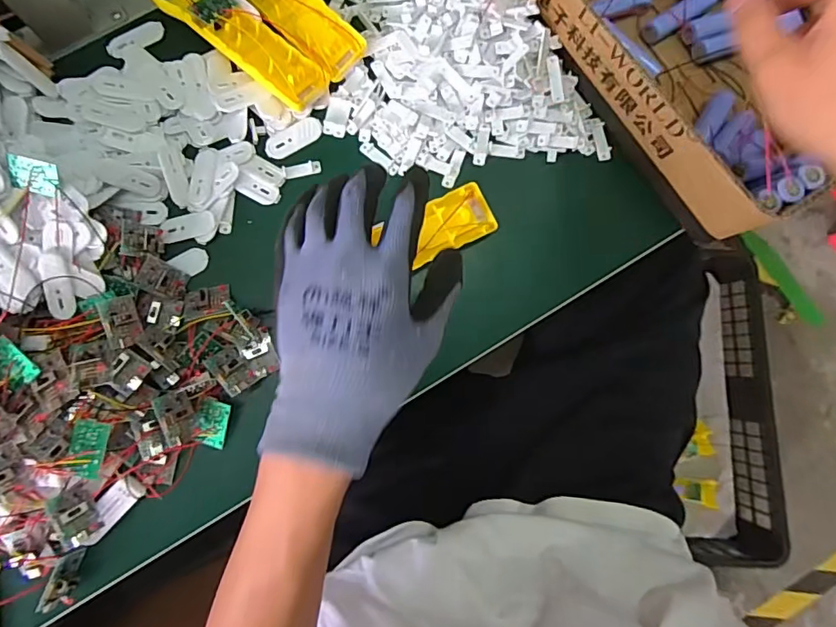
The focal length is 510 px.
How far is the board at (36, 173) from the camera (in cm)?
34.9
